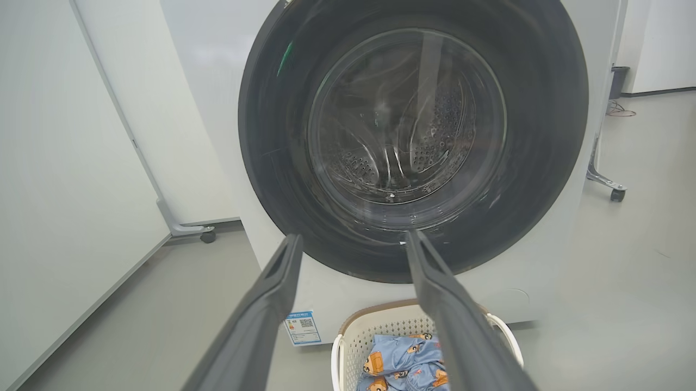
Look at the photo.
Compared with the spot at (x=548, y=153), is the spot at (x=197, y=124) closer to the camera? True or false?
False.

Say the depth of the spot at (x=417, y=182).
Roughly 19.4 inches.

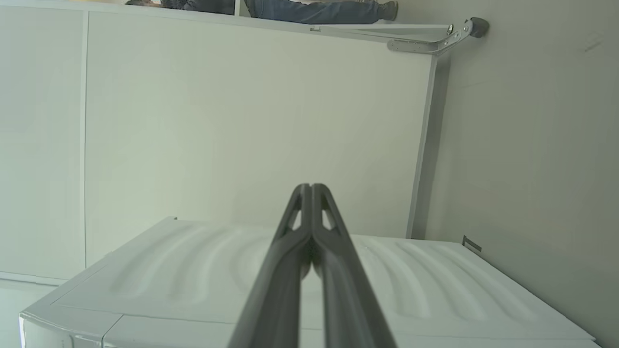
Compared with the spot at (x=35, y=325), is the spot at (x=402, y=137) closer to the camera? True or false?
False.

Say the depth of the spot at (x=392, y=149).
Roughly 38.8 inches.

